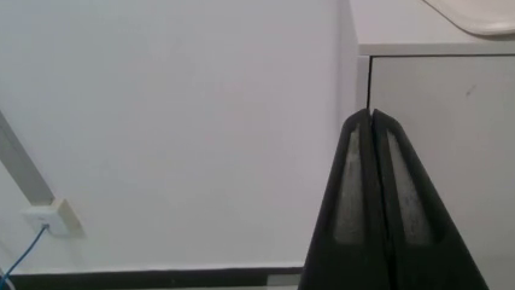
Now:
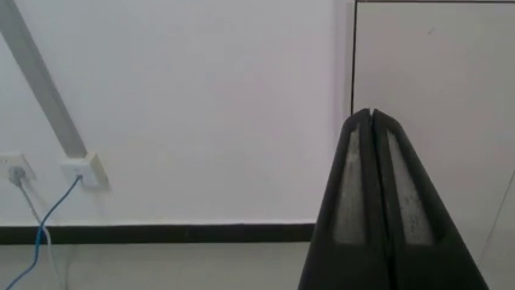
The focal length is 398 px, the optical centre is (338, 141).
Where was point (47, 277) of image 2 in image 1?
out of view
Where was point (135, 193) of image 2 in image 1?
[112, 239]
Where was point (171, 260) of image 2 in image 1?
out of view
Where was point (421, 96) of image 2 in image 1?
[453, 168]
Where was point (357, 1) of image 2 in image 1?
[373, 57]
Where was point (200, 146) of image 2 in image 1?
[184, 190]
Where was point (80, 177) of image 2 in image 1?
[46, 226]
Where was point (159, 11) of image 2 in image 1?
[128, 42]
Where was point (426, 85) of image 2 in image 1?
[460, 156]
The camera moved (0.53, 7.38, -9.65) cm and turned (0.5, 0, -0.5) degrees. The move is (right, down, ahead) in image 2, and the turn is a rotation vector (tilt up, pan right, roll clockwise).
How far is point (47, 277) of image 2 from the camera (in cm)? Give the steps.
Match in image 1: out of view, so can't triangulate
Estimated depth ≈ 82.6 cm
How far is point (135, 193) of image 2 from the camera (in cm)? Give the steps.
Match in image 1: (112, 239)
Lens distortion: small
Corrected for the turn = (112, 239) rotated by (-0.5, 0, 0.5) degrees = (111, 241)
Disparity in y = 241 − 193 = 48 px
Pixels from centre = 241 − 141 = 100 px
Depth = (focal length × move down − pixels from centre × move ahead) ÷ disparity = (398 × 7.38 − 100 × (-9.65)) ÷ 48 = (2937.24 − (-965)) ÷ 48 = 3902.24 ÷ 48 = 81.3 cm
